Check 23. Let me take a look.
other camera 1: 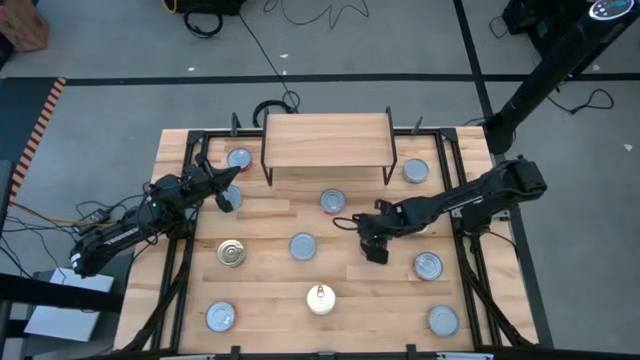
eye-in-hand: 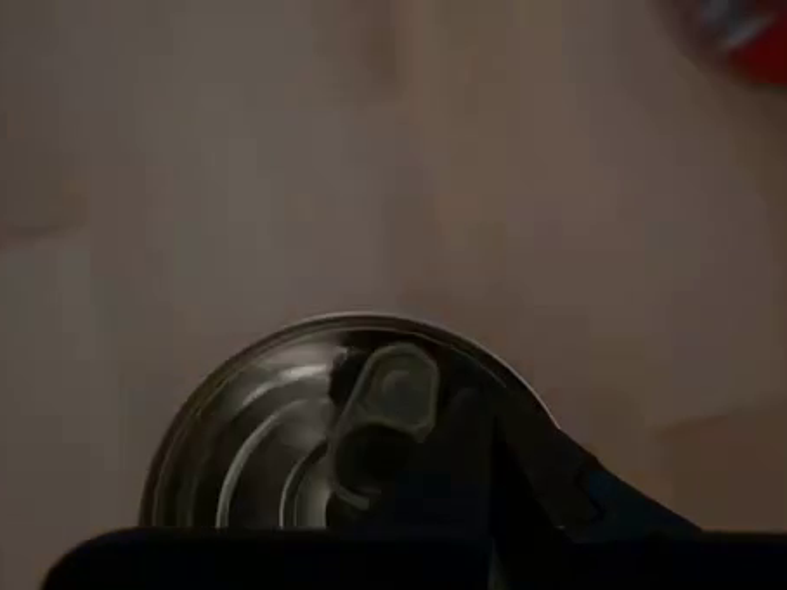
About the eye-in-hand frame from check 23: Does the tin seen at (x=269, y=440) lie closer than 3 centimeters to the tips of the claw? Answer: no
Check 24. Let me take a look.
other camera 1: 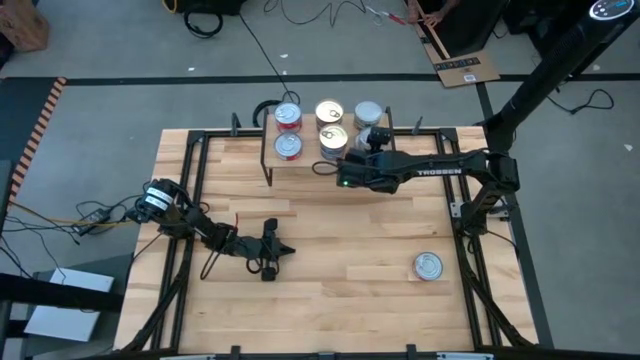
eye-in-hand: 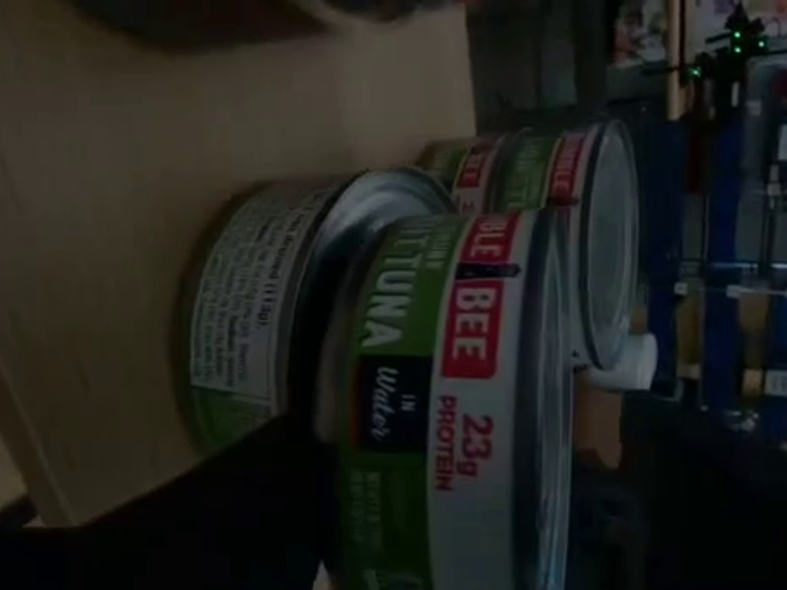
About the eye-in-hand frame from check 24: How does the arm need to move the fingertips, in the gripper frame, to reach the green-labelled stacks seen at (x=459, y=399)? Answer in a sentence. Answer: The three-part move needed to put the fingertips on the green-labelled stacks seen at (x=459, y=399) is 0.6 centimeters to the left, 1.6 centimeters up and 2.5 centimeters back.
